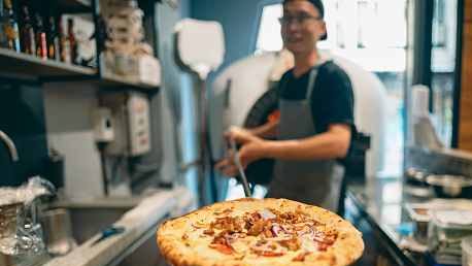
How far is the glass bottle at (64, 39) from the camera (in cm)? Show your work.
Edges: (63, 15), (65, 62)
Physical size ≈ 21.4 cm
Size in the image = √((65 - 63)² + (62 - 15)²) = 47 px
Focal length ≈ 360 px
Depth = focal length × physical size / size in the image = 360 × 21.4 / 47 = 163.9 cm
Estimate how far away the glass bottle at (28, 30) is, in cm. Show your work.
Edges: (26, 5), (28, 54)
Physical size ≈ 18.7 cm
Size in the image = √((28 - 26)² + (54 - 5)²) = 49 px
Depth = focal length × physical size / size in the image = 360 × 18.7 / 49 = 137.4 cm
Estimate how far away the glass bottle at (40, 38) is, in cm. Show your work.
Edges: (39, 13), (42, 57)
Physical size ≈ 17.8 cm
Size in the image = √((42 - 39)² + (57 - 13)²) = 44 px
Depth = focal length × physical size / size in the image = 360 × 17.8 / 44 = 145.6 cm
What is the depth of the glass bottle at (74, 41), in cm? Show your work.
Edges: (70, 18), (76, 64)
Physical size ≈ 21.7 cm
Size in the image = √((76 - 70)² + (64 - 18)²) = 46 px
Depth = focal length × physical size / size in the image = 360 × 21.7 / 46 = 169.8 cm
